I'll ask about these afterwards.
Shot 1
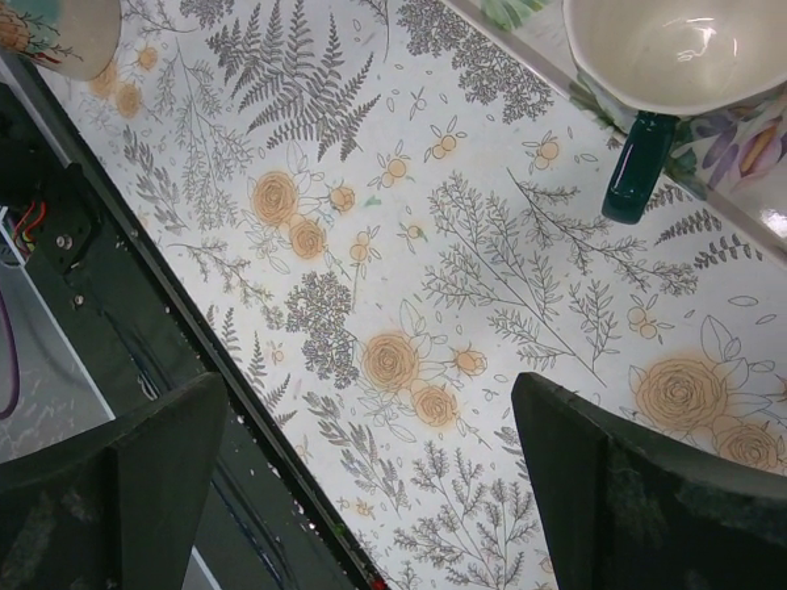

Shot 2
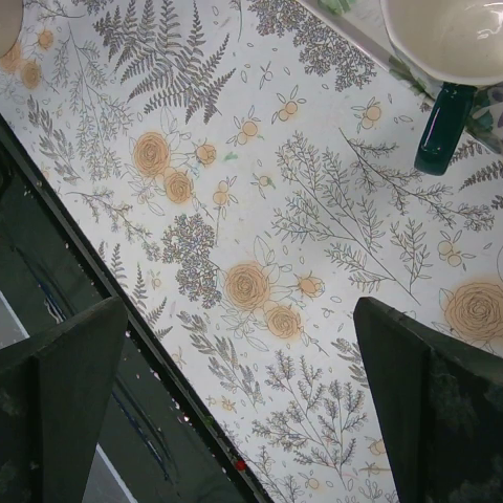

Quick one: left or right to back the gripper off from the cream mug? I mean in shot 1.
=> Left
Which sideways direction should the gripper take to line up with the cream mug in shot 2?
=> Right
